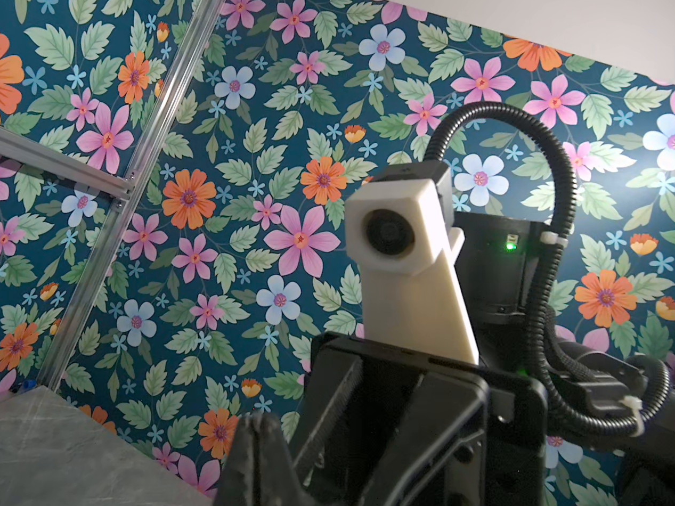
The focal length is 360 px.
How do the spot at column 371, row 96 and the spot at column 355, row 458 compare, which is closer to the camera?
spot at column 355, row 458
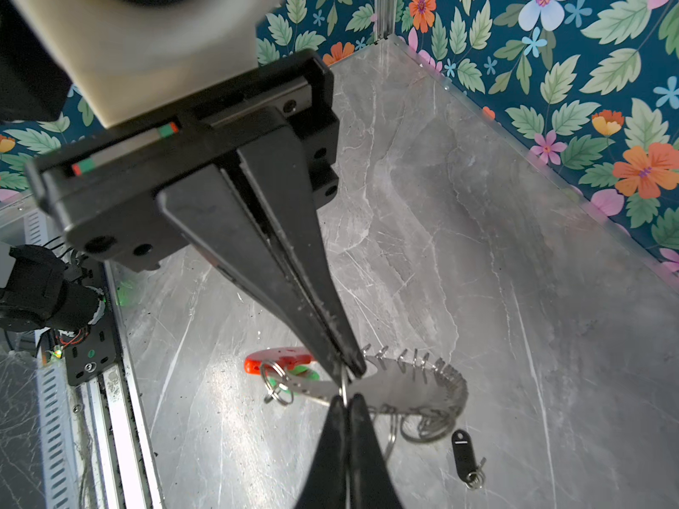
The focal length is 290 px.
How do the spot at column 233, row 102 and the spot at column 442, row 20 compare, which is closer to the camera?
spot at column 233, row 102
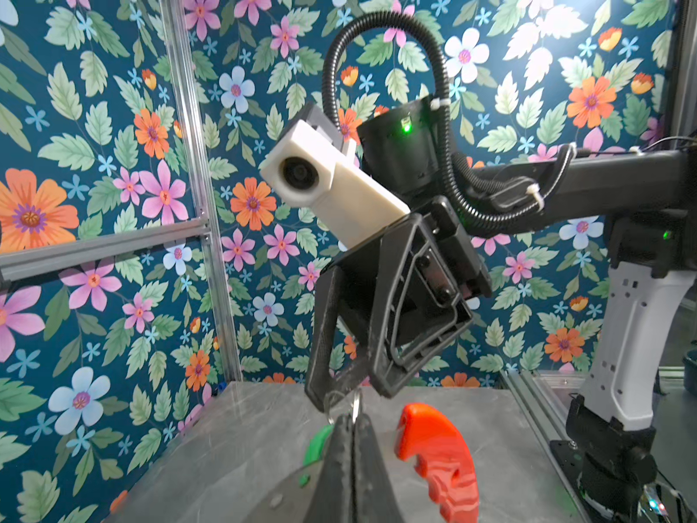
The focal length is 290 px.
How do the spot at column 8, row 255 and the spot at column 105, row 300 compare, which is closer to the camera?
spot at column 8, row 255
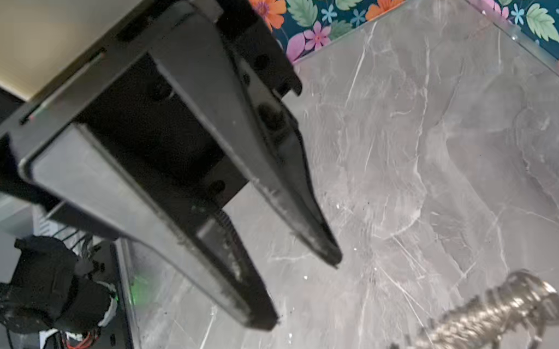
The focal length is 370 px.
How do the spot at column 245, row 277 and the spot at column 534, row 205 compare, which is closer to the camera?
spot at column 245, row 277
